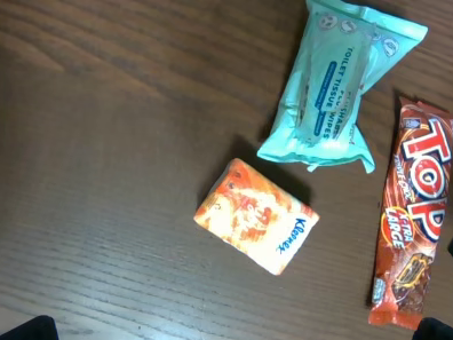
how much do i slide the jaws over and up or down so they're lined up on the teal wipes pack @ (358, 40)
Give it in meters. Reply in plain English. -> 0.083 metres right and 0.064 metres up.
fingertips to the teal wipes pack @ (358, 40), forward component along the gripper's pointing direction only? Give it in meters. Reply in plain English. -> About 0.196 metres, forward only.
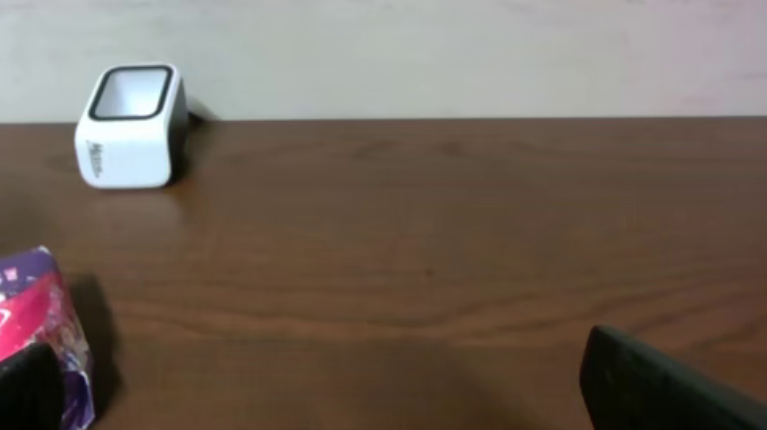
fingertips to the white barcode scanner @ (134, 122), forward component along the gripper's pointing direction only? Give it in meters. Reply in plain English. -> About 0.381 metres, forward only.
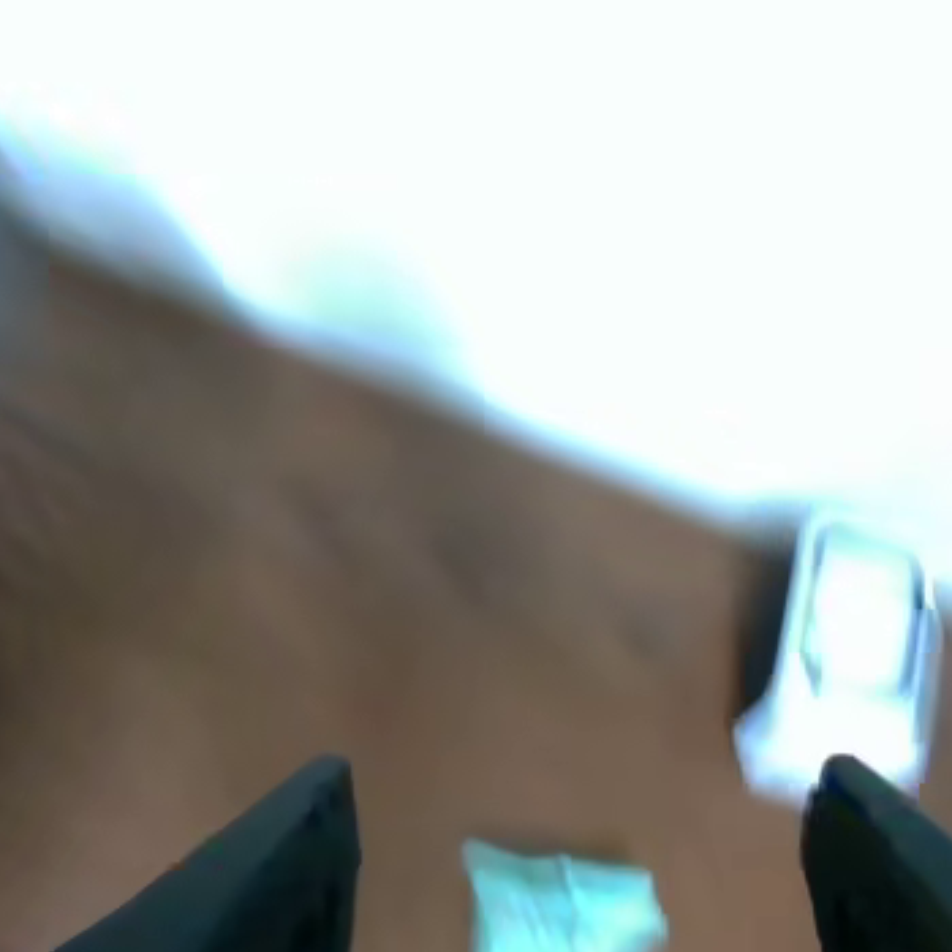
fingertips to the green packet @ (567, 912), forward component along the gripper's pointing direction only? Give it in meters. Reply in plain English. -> About 0.215 metres, forward only.
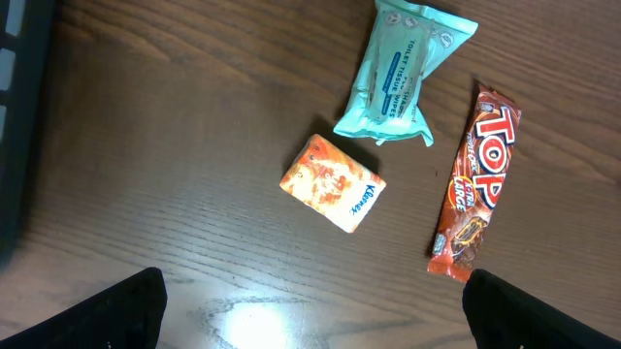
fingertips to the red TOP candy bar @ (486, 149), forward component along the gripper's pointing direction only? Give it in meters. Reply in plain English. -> About 0.194 metres, forward only.
